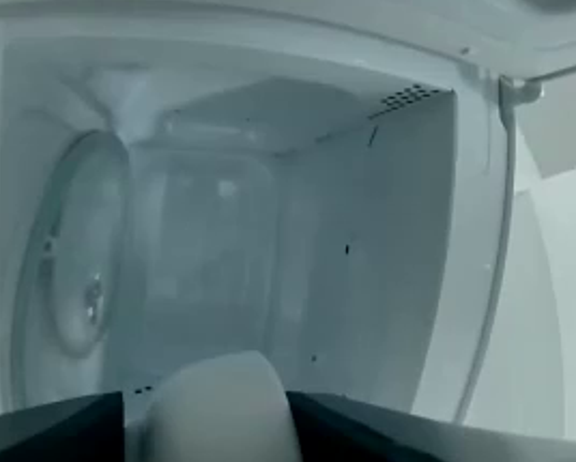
[INFO] nearest pick (the surface at 226,441, the surface at 46,271): the surface at 226,441
[INFO] distance from camera to the surface at 338,44: 0.104 m
[INFO] lens-to-surface at 123,119 distance: 0.224 m
[INFO] the surface at 463,112 camera range: 0.124 m
[INFO] depth of the surface at 44,155: 0.115 m
